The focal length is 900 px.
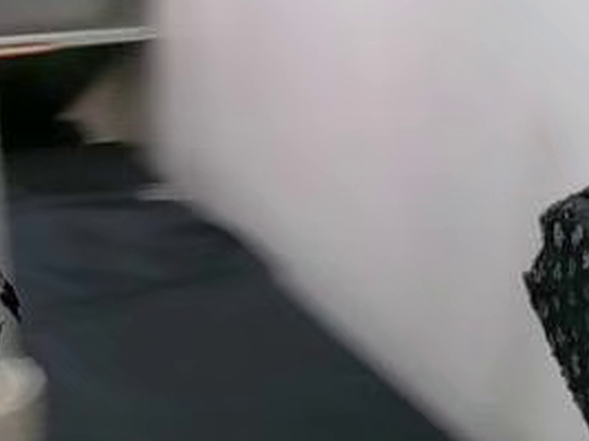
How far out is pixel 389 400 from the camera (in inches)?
18.06

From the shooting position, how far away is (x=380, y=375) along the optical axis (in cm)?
48.1

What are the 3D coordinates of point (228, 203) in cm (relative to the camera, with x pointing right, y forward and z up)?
(-5.6, 74.6, 1.3)

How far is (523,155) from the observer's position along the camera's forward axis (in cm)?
41.2

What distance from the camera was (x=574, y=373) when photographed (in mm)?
96

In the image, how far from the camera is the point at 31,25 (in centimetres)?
88.6

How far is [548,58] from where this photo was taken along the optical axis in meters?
0.396

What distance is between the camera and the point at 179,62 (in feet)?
2.659

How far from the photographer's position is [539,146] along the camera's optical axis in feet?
1.324

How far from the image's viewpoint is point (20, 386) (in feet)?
1.205

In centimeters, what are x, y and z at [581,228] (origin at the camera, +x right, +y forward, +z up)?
(2.8, 9.3, -0.1)

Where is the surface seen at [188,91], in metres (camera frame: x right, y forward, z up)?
(-0.097, 0.803, 0.116)
